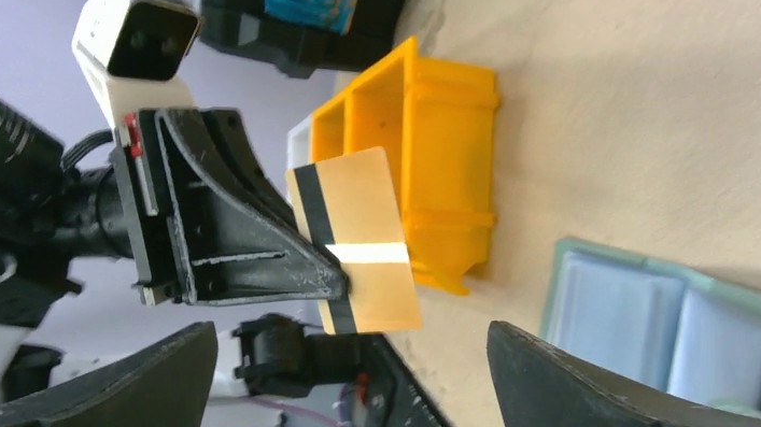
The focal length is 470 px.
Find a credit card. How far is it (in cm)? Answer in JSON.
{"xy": [365, 241], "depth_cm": 21.9}
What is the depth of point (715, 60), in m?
0.207
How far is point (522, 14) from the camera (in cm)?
32.6
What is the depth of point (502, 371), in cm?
13.3
